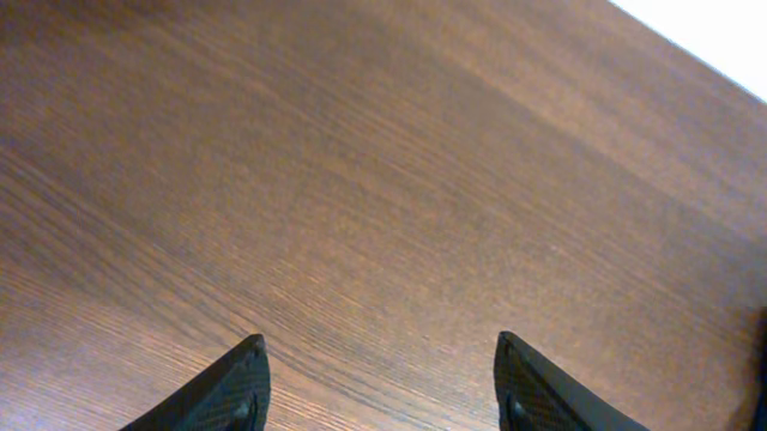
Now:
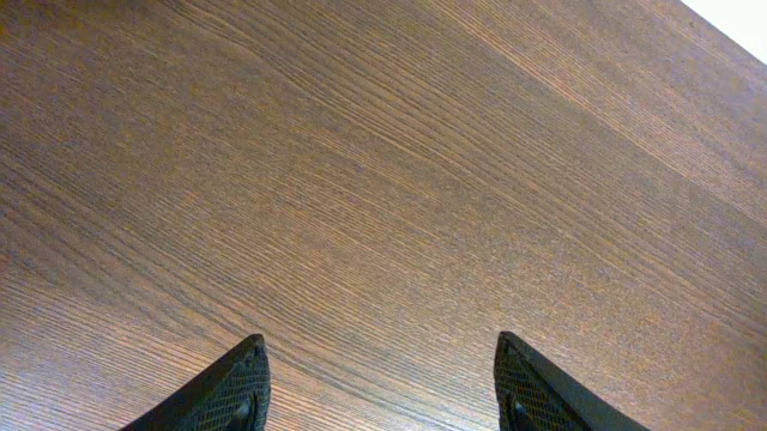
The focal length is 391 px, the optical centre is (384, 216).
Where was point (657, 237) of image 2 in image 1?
[648, 254]
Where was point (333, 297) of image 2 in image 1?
[341, 309]
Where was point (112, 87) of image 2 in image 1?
[146, 121]
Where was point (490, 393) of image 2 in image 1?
[490, 402]
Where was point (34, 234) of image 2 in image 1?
[75, 250]
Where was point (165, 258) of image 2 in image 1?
[189, 272]
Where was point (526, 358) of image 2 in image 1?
on the gripper
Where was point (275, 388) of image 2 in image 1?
[282, 392]
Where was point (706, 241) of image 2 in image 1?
[697, 257]
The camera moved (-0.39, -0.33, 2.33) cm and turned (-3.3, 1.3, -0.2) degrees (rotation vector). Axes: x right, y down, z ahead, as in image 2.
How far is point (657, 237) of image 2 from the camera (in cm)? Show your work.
Same point in image 1: (648, 254)
Lens distortion: small
Without the rotation = (648, 254) rotated by (3.3, -1.3, 0.2) degrees = (634, 232)
Disparity in x = 634 − 657 = -23 px
Pixels from centre = 634 − 384 = 250 px
Depth = (focal length × move right − pixels from centre × move ahead) / disparity = (391 × (-0.39) − 250 × 2.33) / (-23) = (-152.49 − 582.5) / (-23) = -734.99 / (-23) = 32.0 cm
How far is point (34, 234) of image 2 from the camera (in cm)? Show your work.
Same point in image 1: (75, 250)
Lens distortion: small
Without the rotation = (75, 250) rotated by (3.3, -1.3, 0.2) degrees = (61, 227)
Disparity in x = 61 − 34 = 27 px
Pixels from centre = 61 − 384 = -323 px
Depth = (focal length × move right − pixels from centre × move ahead) / disparity = (391 × (-0.39) − (-323) × 2.33) / 27 = (-152.49 − (-752.59)) / 27 = 600.1 / 27 = 22.2 cm
